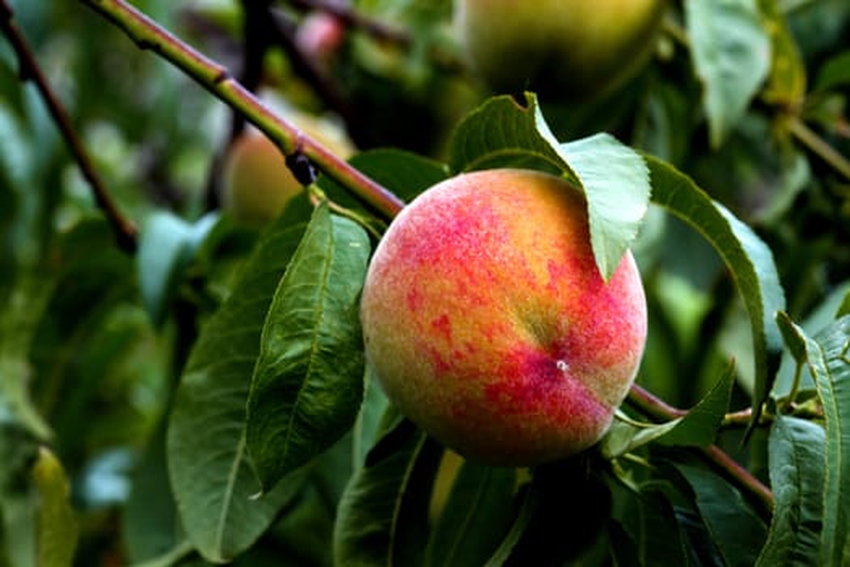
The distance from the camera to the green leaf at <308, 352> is 0.412 metres.
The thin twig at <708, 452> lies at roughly 0.435 metres from the camera.
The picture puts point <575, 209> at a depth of 0.410 metres.
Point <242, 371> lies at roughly 0.490 metres from the camera.
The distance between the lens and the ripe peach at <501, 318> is 0.392 metres.
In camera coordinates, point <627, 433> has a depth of 0.422 metres.
